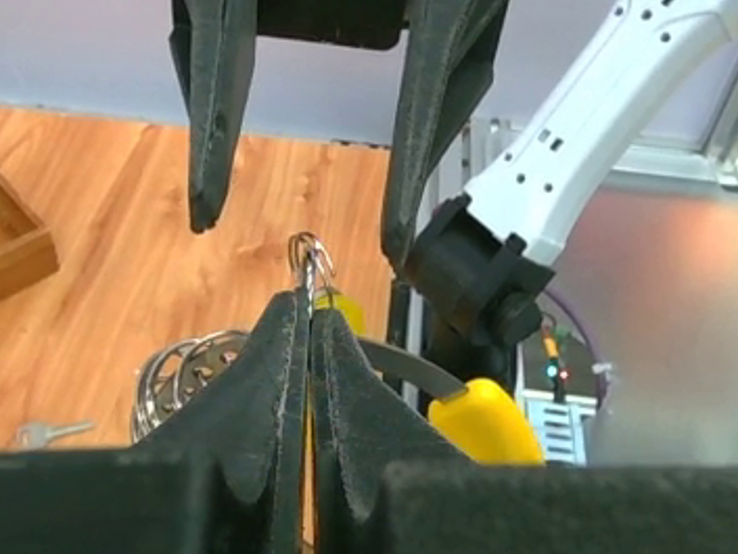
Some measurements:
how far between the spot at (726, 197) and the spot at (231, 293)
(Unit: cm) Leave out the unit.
48.1

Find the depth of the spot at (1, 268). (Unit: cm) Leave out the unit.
61.9

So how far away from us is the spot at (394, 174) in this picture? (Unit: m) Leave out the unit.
0.159

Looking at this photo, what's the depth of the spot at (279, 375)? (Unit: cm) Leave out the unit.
10.4

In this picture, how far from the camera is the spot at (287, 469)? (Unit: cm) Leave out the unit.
8.1

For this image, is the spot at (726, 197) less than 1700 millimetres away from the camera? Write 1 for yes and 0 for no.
1

